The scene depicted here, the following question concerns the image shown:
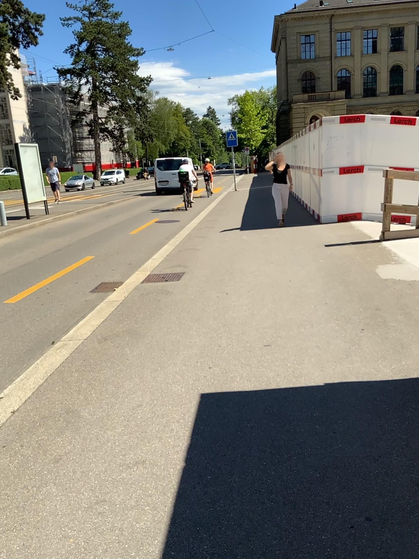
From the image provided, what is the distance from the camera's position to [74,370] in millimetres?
3554

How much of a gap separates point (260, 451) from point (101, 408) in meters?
1.09

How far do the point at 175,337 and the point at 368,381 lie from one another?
1.68 m

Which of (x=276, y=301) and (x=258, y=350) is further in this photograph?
(x=276, y=301)

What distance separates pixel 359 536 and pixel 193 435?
1014mm

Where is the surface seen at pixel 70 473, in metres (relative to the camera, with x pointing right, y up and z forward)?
(-0.69, -0.96, 2.37)

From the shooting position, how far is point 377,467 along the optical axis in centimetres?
222

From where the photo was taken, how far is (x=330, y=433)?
8.25 ft

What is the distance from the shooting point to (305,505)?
2.02 metres

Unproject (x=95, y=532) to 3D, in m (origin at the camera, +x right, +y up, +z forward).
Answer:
(-0.47, -1.04, 1.97)

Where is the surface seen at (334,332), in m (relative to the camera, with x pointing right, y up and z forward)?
(1.01, -0.43, 3.87)

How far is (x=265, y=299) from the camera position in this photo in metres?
4.91

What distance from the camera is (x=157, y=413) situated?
2860 millimetres

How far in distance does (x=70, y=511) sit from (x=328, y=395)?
1.57 metres

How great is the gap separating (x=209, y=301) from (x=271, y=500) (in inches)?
118

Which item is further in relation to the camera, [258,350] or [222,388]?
[258,350]

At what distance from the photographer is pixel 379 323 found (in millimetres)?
3948

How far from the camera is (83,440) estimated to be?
8.69ft

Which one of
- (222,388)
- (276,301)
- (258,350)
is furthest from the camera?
(276,301)

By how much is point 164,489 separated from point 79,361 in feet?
5.76

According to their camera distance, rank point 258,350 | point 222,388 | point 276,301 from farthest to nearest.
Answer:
point 276,301 > point 258,350 > point 222,388

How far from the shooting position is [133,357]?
147 inches
